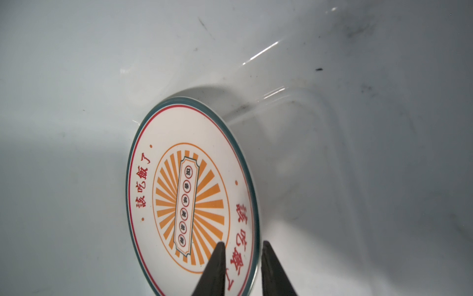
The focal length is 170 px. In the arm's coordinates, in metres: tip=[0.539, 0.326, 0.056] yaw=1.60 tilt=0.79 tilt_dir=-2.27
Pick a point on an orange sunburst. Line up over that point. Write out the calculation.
Orange sunburst: at (209, 204)
Going straight down, the gripper lands at: (248, 242)
Gap right in the picture ≈ -0.038 m
Gap up in the picture ≈ 0.015 m
Picture right, in the arm's axes = (cos(yaw), sin(yaw)) = (cos(1.60), sin(1.60)) = (-0.029, 1.000)
Picture up, in the arm's axes = (-sin(yaw), cos(yaw)) = (-1.000, -0.029)
Move = gap right × picture right + gap up × picture up = -0.038 × (-0.029, 1.000) + 0.015 × (-1.000, -0.029) = (-0.014, -0.038) m
New position = tip + move = (0.539, 0.326) + (-0.014, -0.038) = (0.525, 0.288) m
Length of the move = √((-0.014)² + (-0.038)²) = 0.040 m
Lined up before moving (within 0.02 m)? 0.040 ≥ 0.02, so no
